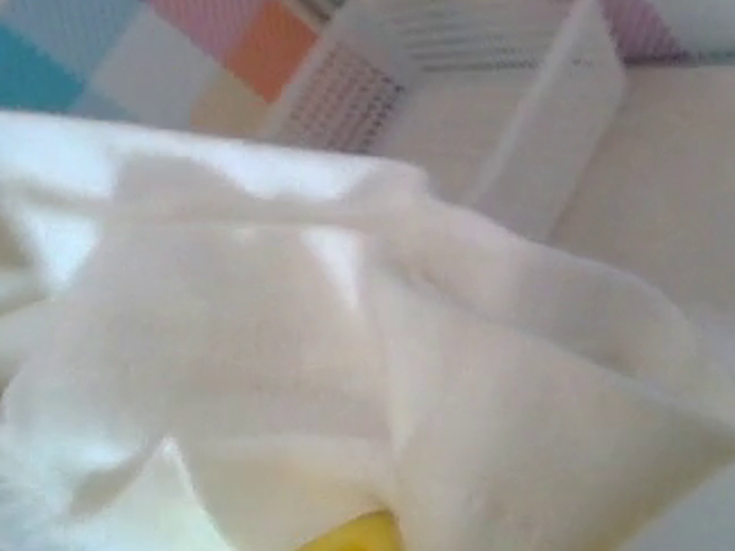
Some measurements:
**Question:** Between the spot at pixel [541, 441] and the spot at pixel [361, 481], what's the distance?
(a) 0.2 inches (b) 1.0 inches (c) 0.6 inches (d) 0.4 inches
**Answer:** (b)

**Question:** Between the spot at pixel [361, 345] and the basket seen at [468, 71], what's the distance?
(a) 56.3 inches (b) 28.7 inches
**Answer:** (b)

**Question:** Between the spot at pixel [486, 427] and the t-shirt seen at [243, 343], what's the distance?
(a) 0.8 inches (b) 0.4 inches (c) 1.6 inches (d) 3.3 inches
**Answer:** (c)

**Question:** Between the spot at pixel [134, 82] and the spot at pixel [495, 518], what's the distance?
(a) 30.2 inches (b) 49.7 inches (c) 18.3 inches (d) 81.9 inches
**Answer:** (a)

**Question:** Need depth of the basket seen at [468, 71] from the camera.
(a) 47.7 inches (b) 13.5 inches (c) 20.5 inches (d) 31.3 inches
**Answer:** (d)

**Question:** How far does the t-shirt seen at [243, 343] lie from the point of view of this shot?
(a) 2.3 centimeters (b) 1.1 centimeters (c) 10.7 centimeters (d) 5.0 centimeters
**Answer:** (c)

